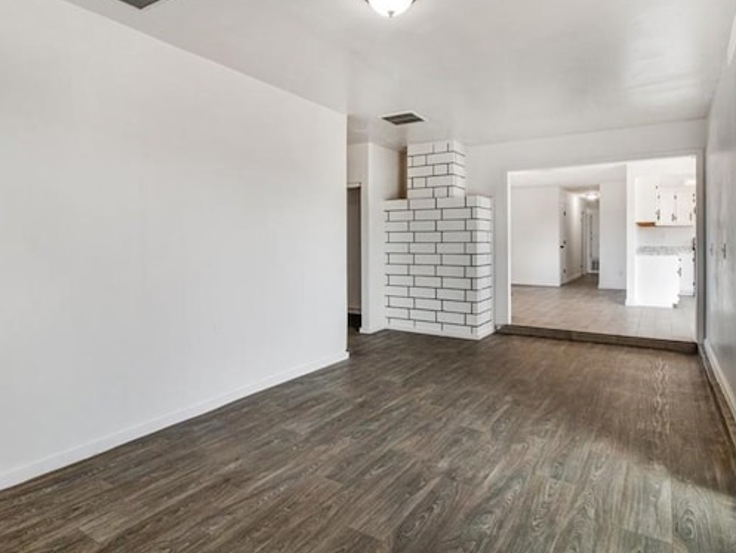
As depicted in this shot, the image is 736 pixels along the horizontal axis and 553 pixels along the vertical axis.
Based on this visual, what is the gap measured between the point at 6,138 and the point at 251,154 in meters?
1.58

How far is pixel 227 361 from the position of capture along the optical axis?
3484 millimetres

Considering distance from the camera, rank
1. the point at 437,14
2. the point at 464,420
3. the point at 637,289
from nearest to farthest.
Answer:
1. the point at 437,14
2. the point at 464,420
3. the point at 637,289

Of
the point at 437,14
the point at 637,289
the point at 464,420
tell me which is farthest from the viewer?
the point at 637,289

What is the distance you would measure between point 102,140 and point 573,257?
473 inches

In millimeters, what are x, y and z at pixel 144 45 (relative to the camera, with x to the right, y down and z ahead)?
(-1412, -1467, 2834)

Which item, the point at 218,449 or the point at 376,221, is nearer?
the point at 218,449

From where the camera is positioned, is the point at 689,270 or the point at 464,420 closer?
the point at 464,420

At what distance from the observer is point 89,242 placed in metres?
2.63

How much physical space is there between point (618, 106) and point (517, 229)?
692cm

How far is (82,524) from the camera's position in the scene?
206 centimetres

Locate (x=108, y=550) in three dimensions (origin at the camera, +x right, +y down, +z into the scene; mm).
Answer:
(-1043, 1104, 1886)

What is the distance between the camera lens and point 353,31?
2.73 m

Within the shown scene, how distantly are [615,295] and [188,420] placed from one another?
820 cm

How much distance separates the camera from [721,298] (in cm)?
336

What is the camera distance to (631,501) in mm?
2085

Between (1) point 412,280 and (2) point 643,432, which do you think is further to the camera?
(1) point 412,280

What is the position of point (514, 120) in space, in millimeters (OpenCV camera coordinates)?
(1589, -1683, 4660)

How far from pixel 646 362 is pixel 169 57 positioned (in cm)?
492

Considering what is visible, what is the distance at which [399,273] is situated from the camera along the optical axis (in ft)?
19.9

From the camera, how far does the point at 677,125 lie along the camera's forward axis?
461cm

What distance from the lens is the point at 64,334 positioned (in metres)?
2.56

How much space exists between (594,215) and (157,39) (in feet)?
46.2
